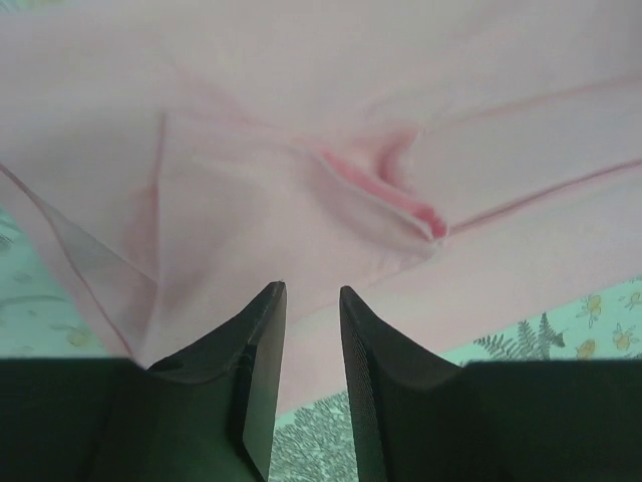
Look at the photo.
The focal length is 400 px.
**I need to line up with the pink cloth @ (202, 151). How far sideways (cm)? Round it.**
left by 5cm

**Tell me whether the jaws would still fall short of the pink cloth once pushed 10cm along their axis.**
no

